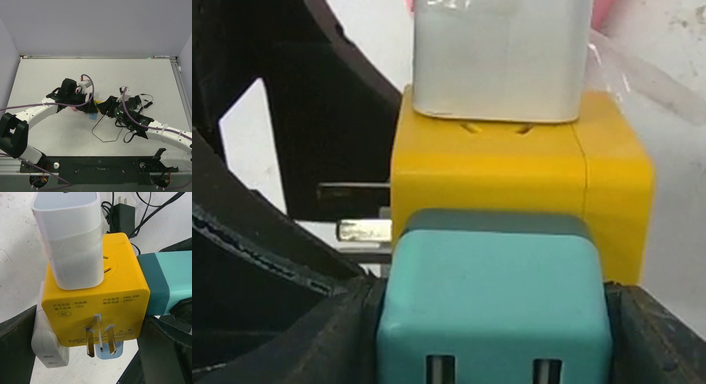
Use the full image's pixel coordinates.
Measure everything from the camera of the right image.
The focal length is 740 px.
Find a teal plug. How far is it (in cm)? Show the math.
Location: (492, 330)
Endpoints: (379, 323), (610, 329)
Apparent span = √((610 − 379)² + (329 − 323)²) = 231 px
True span ≈ 3.8 cm
Depth = focal length × true span ÷ apparent span = 740 × 3.8 ÷ 231 = 12.2 cm
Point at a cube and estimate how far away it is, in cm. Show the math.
Location: (523, 166)
Endpoints: (392, 150), (651, 194)
Apparent span = √((651 − 392)² + (194 − 150)²) = 263 px
True span ≈ 5.8 cm
Depth = focal length × true span ÷ apparent span = 740 × 5.8 ÷ 263 = 16.3 cm
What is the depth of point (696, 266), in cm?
29.6
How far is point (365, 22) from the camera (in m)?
0.473
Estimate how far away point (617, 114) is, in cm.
18.3
